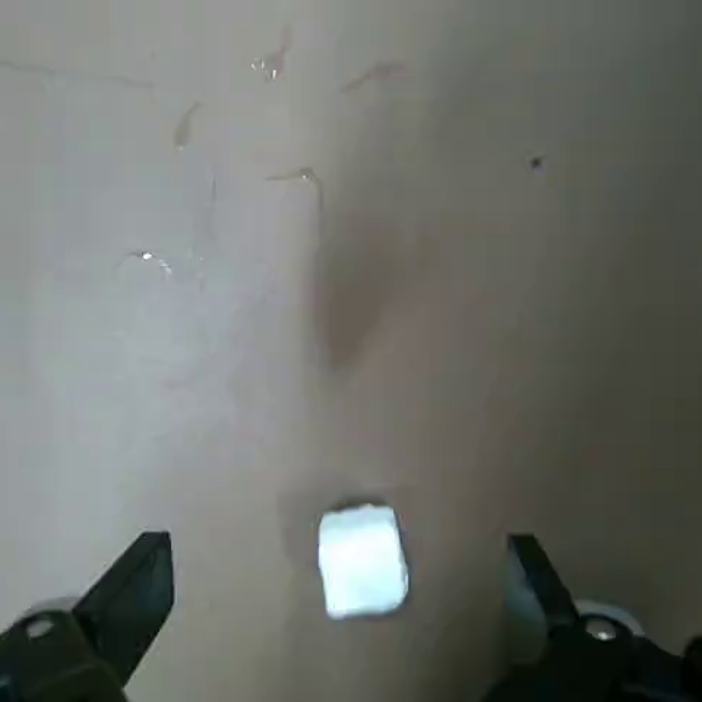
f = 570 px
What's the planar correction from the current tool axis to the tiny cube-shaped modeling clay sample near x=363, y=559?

3 millimetres right; 40 millimetres down

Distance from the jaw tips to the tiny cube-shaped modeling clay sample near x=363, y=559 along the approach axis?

~70 millimetres

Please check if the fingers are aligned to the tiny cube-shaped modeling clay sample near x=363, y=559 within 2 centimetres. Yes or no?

No

